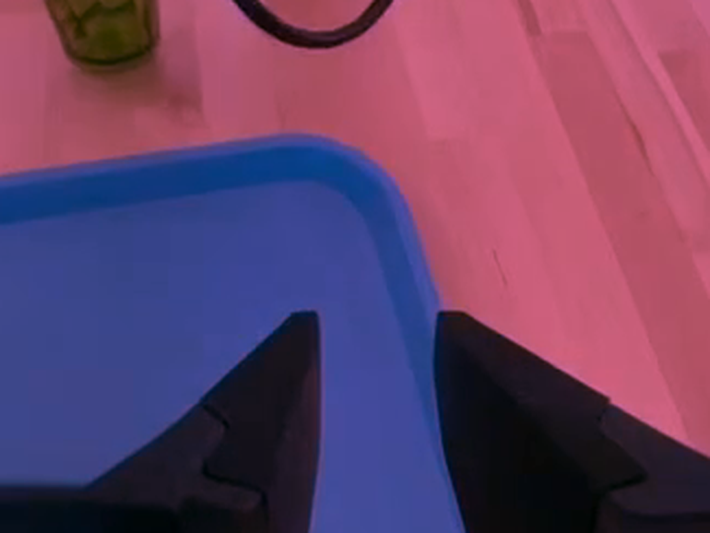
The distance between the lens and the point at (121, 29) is 43.7 cm.
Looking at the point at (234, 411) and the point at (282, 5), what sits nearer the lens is the point at (234, 411).
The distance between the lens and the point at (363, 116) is 47.0 cm.
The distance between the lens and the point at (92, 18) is 42.4 cm.
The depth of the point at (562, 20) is 53.1 cm.
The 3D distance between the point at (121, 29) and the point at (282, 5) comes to 12.3 cm.
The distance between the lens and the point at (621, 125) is 49.4 cm.
